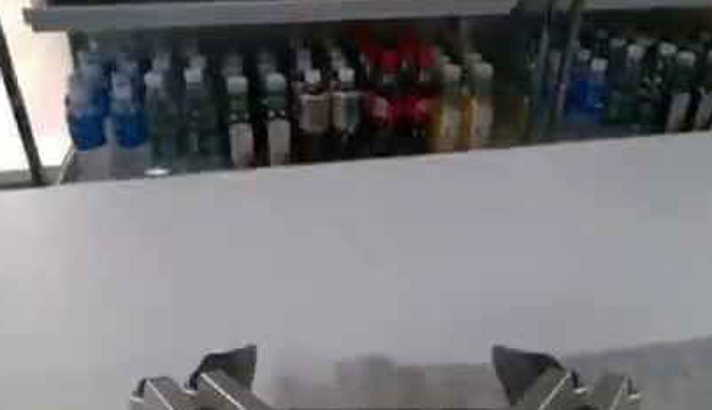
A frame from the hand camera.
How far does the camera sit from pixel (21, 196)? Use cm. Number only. 34.0
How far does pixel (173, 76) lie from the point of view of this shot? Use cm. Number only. 109.8
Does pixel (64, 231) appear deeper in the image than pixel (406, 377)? yes
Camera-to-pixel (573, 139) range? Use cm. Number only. 131.9
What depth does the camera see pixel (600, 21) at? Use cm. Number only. 140.9
